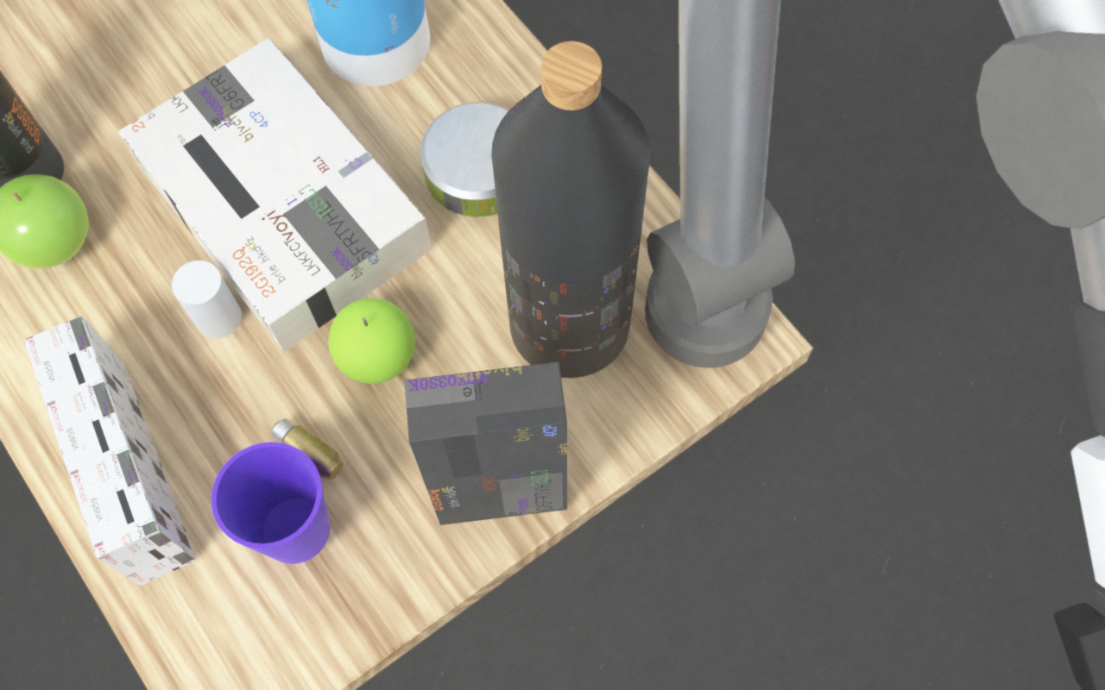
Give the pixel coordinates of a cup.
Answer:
[272, 502]

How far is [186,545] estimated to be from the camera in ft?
2.664

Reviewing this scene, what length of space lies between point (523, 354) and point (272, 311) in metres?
0.178

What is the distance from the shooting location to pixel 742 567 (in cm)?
163.1

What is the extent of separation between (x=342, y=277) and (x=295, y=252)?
0.125ft

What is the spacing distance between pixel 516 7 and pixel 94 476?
140.4 cm

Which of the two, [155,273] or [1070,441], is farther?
[1070,441]

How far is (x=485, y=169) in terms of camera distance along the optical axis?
0.901m

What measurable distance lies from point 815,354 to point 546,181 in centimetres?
117.1

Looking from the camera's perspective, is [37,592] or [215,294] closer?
[215,294]

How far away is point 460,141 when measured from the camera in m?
0.911

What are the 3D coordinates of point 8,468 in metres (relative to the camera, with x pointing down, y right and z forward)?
(0.172, -0.755, 1.696)

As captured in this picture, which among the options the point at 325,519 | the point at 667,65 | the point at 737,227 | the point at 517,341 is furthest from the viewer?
the point at 667,65

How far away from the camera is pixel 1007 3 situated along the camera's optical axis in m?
0.410

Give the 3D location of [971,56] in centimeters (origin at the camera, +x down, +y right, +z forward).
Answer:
(-46.0, 66.7, 194.6)

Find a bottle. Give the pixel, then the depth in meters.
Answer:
[571,214], 0.657 meters

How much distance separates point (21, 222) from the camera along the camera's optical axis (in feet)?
2.818

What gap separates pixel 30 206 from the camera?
2.827 feet

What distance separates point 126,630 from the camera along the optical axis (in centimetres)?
80.8
